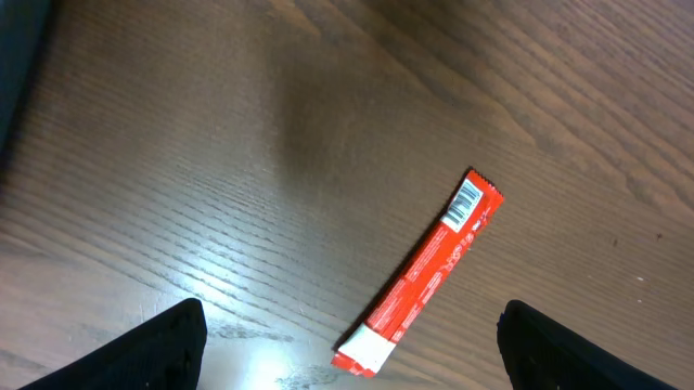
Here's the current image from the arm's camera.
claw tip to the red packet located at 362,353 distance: 15 cm
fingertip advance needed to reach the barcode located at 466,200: 13 cm
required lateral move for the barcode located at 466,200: Right
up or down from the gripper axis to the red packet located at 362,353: Down
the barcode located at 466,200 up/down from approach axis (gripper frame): 3 cm down
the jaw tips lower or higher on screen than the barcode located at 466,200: Lower
